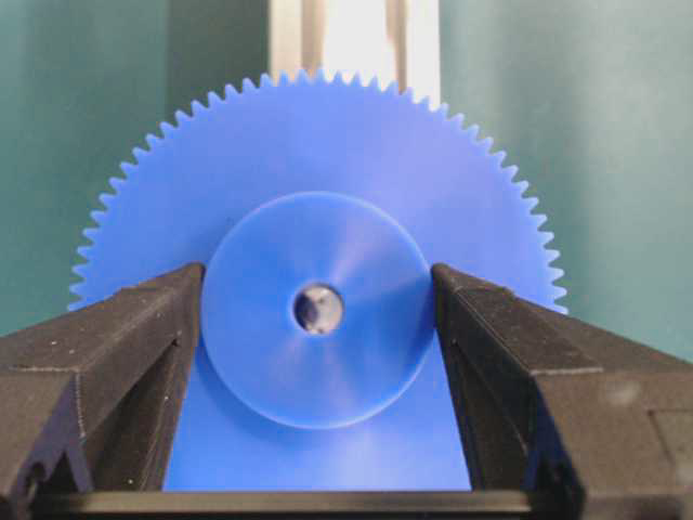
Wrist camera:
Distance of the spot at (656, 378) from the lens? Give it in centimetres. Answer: 9.5 centimetres
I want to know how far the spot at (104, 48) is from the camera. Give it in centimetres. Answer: 24.4 centimetres
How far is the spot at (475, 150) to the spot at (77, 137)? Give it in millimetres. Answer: 146 millimetres
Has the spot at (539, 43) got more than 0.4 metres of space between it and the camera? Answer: No
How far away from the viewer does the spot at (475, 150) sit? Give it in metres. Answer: 0.170 metres
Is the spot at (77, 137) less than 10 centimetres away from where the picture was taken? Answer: No
